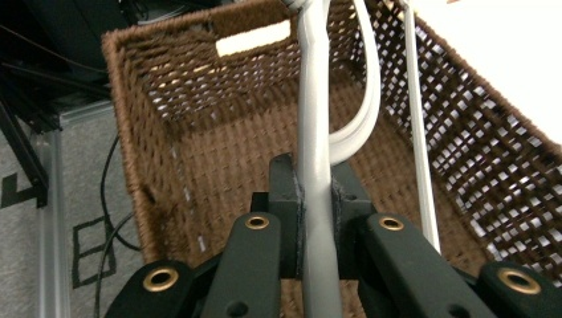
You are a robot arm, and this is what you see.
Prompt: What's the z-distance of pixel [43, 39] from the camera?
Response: Approx. 1238 mm.

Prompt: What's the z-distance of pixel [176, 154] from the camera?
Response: Approx. 331 mm.

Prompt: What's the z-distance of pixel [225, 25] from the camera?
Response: Approx. 288 mm.

